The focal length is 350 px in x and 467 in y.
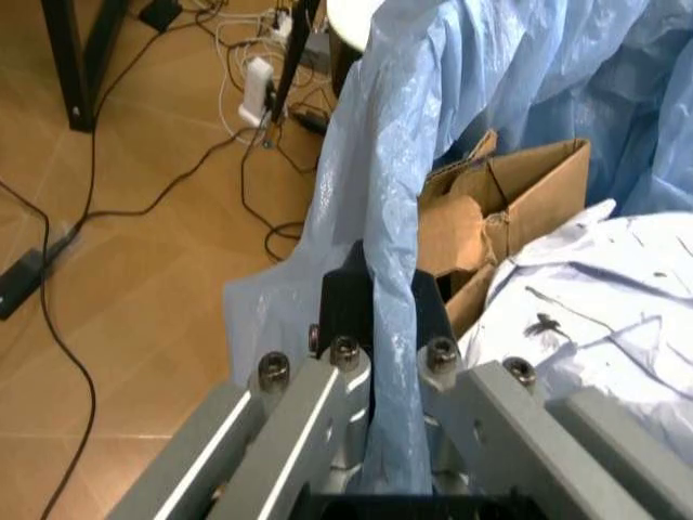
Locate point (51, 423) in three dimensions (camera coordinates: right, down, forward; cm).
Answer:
(-60.5, 24.5, 71.1)

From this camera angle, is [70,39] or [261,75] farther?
[261,75]

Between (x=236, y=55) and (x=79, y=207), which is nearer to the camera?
(x=79, y=207)

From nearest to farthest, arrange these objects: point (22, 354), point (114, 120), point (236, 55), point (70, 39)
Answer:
point (22, 354) < point (70, 39) < point (114, 120) < point (236, 55)

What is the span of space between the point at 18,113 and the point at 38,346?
1.843 feet

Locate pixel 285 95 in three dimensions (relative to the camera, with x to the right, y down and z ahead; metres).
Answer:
(-0.195, -0.400, 1.117)

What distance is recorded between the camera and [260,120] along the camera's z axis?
1.27 m

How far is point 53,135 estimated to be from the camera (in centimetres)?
98.5

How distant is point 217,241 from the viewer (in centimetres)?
102.6

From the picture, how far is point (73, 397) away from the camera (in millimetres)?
742

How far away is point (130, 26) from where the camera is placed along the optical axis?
4.197ft

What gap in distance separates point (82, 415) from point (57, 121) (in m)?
0.68

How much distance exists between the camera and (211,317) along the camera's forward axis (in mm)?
922

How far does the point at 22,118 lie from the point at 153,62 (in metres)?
0.42

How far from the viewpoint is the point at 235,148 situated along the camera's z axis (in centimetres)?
120.5

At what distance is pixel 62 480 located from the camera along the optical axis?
680 millimetres

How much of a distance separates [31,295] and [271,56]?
1.08 meters

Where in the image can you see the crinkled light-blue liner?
(395, 184)
